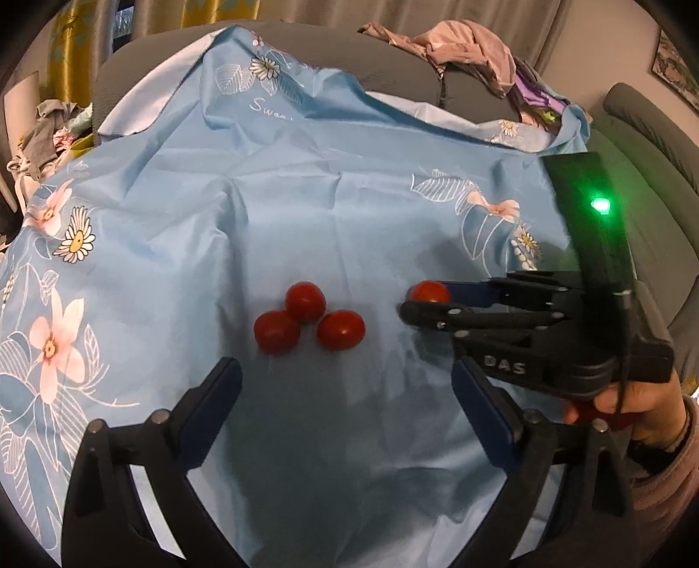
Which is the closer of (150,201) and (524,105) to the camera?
(150,201)

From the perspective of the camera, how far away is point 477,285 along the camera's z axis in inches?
7.10

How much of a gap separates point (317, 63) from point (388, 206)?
34.8 centimetres

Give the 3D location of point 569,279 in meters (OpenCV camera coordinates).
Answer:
(0.152, -0.005, 0.141)

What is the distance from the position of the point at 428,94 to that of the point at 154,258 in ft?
1.98

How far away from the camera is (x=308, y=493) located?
10.9cm

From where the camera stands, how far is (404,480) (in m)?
0.12

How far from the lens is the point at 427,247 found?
0.25 meters

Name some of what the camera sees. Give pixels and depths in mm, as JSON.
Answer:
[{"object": "light blue floral cloth", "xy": [306, 210], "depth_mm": 240}]

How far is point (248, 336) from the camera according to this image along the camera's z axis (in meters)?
0.16

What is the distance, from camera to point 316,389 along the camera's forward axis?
150 millimetres

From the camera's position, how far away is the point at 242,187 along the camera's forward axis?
0.693ft

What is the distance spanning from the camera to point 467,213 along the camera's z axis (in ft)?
0.92

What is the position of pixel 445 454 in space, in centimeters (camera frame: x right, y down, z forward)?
(5.8, 10.4, 13.5)

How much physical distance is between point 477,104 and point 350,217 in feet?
1.78

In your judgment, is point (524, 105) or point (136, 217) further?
point (524, 105)

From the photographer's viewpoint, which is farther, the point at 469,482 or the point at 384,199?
the point at 384,199

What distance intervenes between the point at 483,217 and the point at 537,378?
0.23 m
